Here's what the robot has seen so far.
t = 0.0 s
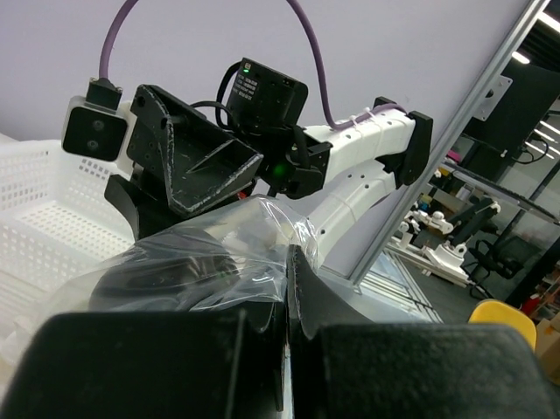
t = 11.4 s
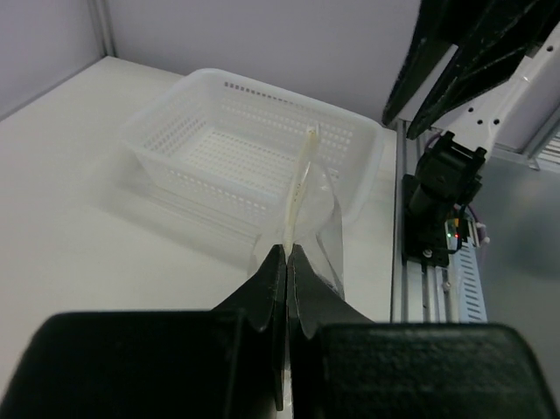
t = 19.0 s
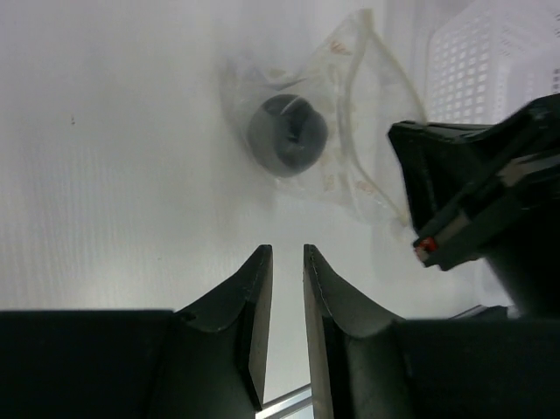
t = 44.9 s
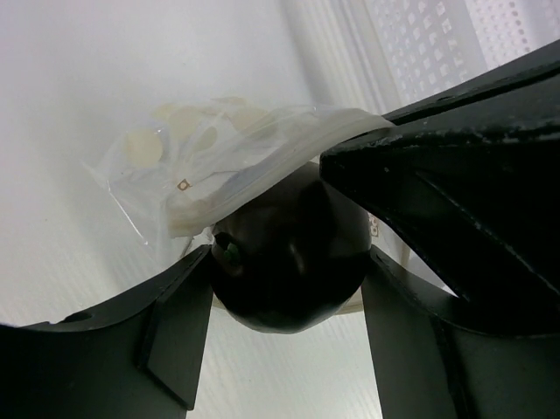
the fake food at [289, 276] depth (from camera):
107 mm.
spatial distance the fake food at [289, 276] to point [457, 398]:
55 mm.
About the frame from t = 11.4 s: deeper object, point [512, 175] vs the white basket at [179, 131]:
Point [512, 175].
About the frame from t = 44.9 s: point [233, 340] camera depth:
225 mm.
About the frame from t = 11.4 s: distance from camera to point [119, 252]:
450 mm.
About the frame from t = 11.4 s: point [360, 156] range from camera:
590 mm.
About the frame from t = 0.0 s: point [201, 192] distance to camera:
189 mm.
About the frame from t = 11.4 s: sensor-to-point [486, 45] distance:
172 mm.
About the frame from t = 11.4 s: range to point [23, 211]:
472 mm.
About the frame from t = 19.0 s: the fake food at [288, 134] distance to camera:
290 mm.
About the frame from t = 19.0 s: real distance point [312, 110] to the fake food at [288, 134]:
31 mm.
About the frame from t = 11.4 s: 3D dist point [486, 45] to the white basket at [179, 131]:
501 mm.
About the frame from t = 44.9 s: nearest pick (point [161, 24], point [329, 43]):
Point [161, 24].
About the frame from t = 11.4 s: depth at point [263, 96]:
608 mm.
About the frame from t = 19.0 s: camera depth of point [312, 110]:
297 mm.
